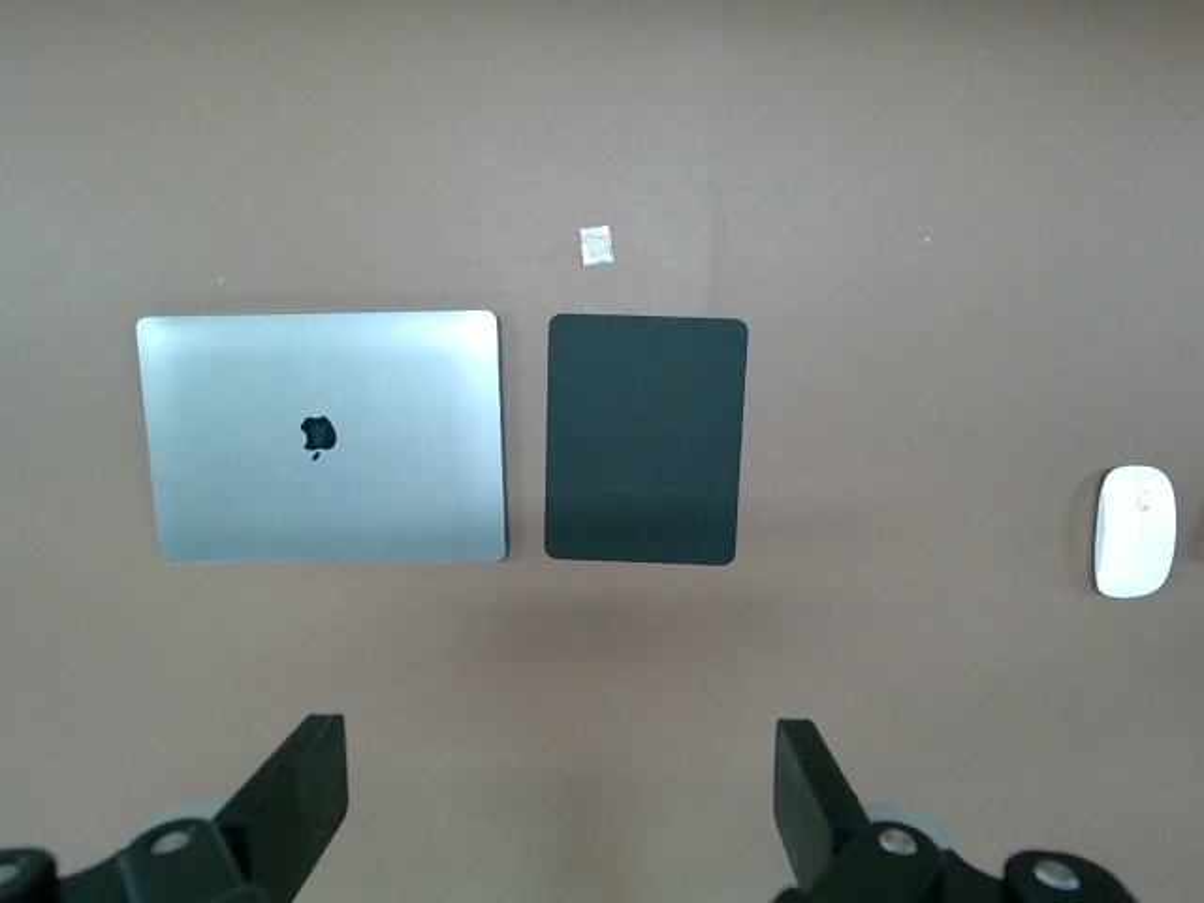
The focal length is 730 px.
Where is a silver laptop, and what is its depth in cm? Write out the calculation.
Location: (315, 437)
Edges: (149, 442), (501, 435)
Span in pixels = √((501 - 149)² + (442 - 435)²) = 352 px
Real span ≈ 30.2 cm
Depth = focal length · real span / span in pixels = 730 · 30.2 / 352 = 62.6 cm
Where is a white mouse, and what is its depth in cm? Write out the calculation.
Location: (1135, 525)
Edges: (1135, 465), (1135, 597)
Span in pixels = 597 - 465 = 132 px
Real span ≈ 11.3 cm
Depth = focal length · real span / span in pixels = 730 · 11.3 / 132 = 62.5 cm
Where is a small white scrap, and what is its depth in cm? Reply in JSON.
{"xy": [595, 236], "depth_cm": 58.9}
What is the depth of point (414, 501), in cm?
61.7
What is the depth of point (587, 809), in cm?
66.9
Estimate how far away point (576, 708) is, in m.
0.653
